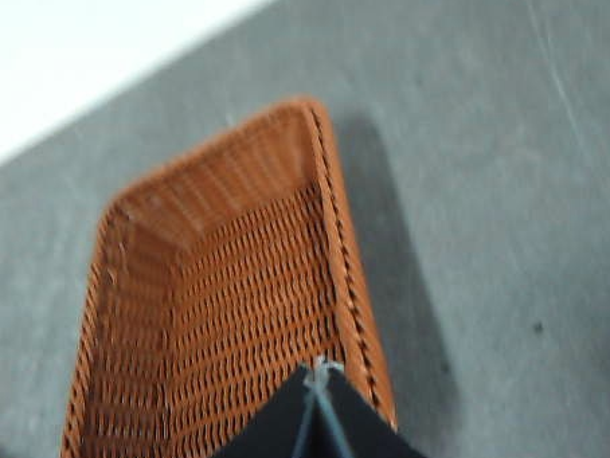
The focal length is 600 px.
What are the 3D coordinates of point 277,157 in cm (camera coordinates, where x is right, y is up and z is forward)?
(-1.9, 5.0, 43.0)

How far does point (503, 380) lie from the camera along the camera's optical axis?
11.73 inches

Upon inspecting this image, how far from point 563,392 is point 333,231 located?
0.140 metres

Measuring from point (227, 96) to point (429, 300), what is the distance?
1.093 feet

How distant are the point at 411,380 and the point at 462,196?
125 mm

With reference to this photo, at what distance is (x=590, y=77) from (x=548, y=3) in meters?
0.091

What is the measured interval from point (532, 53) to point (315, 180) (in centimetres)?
17.4

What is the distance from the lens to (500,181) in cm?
37.2

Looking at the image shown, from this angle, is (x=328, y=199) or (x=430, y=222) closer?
(x=328, y=199)

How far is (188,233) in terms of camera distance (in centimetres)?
46.7

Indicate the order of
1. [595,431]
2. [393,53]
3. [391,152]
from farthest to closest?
[393,53], [391,152], [595,431]

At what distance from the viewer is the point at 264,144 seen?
1.400 feet

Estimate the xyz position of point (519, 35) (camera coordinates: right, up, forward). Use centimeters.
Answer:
(15.4, 13.9, 44.2)

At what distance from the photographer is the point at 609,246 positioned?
0.313 meters

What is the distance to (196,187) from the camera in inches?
17.55

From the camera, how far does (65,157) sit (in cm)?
69.0

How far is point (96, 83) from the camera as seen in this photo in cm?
73.4

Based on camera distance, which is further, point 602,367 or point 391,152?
point 391,152

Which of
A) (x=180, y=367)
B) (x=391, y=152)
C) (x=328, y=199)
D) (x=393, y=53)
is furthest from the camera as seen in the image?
(x=393, y=53)

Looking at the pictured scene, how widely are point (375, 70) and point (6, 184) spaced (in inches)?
18.53

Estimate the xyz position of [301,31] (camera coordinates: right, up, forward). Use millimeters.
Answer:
(-3, 190, 597)

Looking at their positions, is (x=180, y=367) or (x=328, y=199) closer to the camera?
(x=328, y=199)

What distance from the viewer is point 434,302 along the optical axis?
13.54 inches
